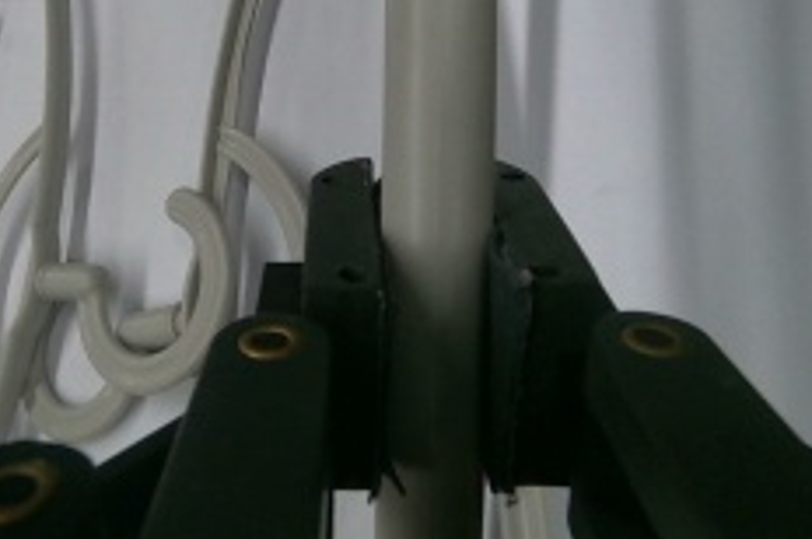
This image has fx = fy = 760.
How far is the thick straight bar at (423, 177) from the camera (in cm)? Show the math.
Physical size ≈ 1.3 cm
Opposite edges: (382, 177), (491, 179)
Size in the image = √((491 - 382)² + (179 - 177)²) = 109 px
Distance = focal length × physical size / size in the image = 760 × 1.3 / 109 = 9.1 cm
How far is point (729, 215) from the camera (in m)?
0.173
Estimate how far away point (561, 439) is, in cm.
8.0
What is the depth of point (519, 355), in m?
0.078
